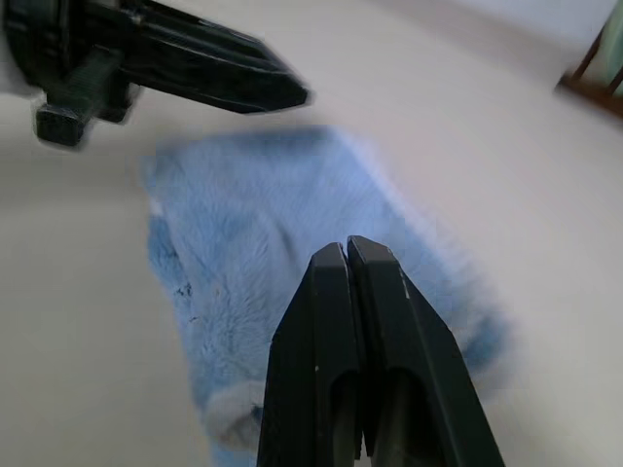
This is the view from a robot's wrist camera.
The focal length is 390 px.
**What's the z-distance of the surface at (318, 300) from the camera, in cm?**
6.9 cm.

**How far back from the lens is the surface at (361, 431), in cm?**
6.3 cm.

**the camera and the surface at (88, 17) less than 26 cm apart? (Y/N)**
Y.

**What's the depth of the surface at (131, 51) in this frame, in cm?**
15.0 cm.

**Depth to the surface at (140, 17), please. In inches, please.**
5.8 in.

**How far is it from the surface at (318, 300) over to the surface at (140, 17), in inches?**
5.5 in.

